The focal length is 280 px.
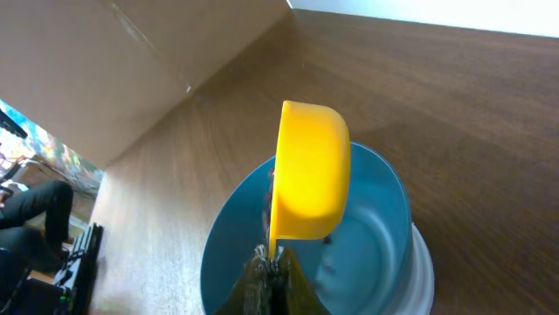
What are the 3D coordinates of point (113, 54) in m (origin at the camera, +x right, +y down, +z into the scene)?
(-0.463, -0.290, 0.798)

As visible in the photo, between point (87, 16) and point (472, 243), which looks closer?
point (472, 243)

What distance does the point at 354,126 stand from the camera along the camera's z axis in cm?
39.3

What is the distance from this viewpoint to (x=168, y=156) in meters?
0.69

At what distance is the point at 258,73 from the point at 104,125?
20.67 inches

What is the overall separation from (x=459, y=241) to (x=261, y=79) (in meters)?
0.55

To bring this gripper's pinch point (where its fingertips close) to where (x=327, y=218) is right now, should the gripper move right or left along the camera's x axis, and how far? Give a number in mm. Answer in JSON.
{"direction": "right", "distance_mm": 18}

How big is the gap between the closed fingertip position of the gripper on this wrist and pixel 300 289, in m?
0.03

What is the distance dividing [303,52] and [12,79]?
2.528 feet

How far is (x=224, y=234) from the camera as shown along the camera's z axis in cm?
25.7

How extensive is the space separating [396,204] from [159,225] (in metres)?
0.44

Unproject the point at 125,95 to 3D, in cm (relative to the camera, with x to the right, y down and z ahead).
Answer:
(-46.0, -18.5, 85.5)

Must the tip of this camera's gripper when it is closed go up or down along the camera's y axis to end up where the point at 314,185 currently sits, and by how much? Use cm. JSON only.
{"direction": "up", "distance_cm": 2.5}

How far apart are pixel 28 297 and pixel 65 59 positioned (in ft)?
2.03

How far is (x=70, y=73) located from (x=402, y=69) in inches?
33.55

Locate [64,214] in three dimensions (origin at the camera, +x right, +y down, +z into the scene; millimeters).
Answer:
(-1175, 319, 1549)

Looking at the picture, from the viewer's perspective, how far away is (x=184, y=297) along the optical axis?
1.187 feet

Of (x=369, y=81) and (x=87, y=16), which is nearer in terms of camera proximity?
(x=369, y=81)

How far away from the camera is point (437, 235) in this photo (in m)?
0.24

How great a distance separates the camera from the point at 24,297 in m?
0.42

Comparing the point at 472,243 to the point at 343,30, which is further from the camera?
the point at 343,30

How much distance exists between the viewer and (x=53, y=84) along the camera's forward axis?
78.1 centimetres

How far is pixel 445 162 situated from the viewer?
0.28 meters

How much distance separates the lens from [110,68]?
81.0 centimetres

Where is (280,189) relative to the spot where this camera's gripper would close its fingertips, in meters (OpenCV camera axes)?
(0.001, -0.024, 0.001)

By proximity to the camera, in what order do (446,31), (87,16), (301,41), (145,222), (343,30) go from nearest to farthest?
(446,31), (145,222), (343,30), (301,41), (87,16)

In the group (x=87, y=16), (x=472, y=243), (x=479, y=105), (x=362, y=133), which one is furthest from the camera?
(x=87, y=16)
